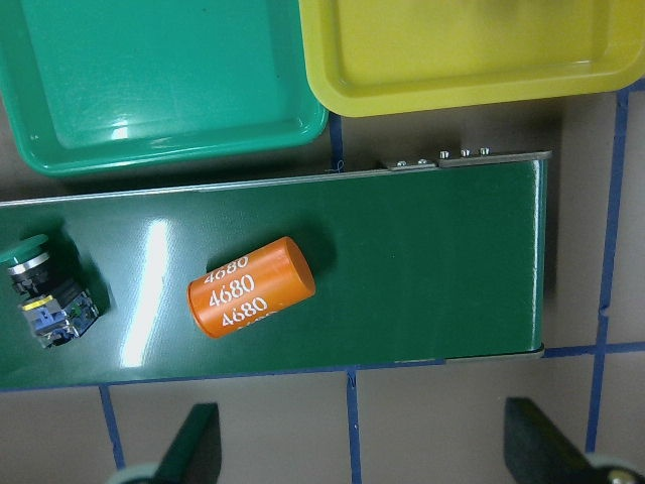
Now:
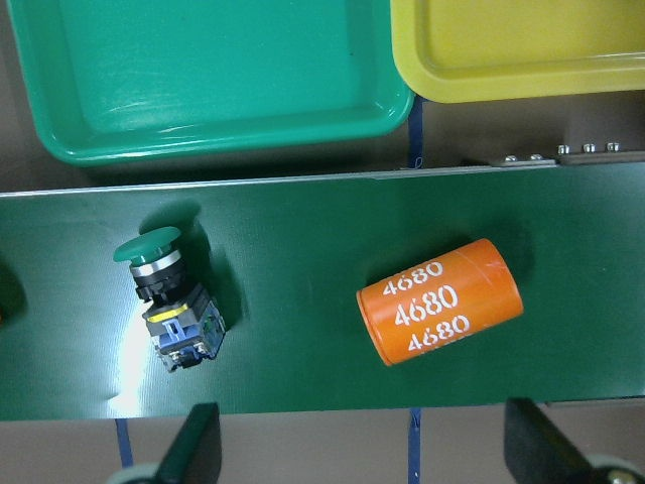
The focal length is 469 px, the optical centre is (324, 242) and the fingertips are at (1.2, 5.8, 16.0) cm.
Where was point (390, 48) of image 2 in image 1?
[305, 73]
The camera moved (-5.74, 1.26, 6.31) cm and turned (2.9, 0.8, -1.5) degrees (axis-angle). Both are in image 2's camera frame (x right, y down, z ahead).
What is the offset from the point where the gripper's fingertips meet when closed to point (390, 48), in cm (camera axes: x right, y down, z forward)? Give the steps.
Same point in image 1: (305, 73)
Lens distortion: small
With the camera's turn undone = (305, 73) rotated by (-2.9, -0.8, 1.5) degrees = (303, 99)
Parallax in x = 303 − 390 = -87 px
Pixels from centre = 303 − 324 = -21 px
Depth = (focal length × move right − pixels from centre × move ahead) ÷ parallax = (469 × (-5.74) − (-21) × 6.31) ÷ (-87) = (-2692.06 − (-132.51)) ÷ (-87) = -2559.55 ÷ (-87) = 29.4 cm
Right of the camera = (x − centre x) × depth ÷ focal length = (390 − 324) × 29.4 ÷ 469 = 4.1 cm
Down from the camera = (y − centre y) × depth ÷ focal length = (48 − 242) × 29.4 ÷ 469 = -12.2 cm
From the fingertips = (right, down, depth) − fingertips = (4.1, -12.2, 29.4) − (1.2, 5.8, 16.0) = (2.9, -18.0, 13.4) cm
Is that point where the fingertips would close? no
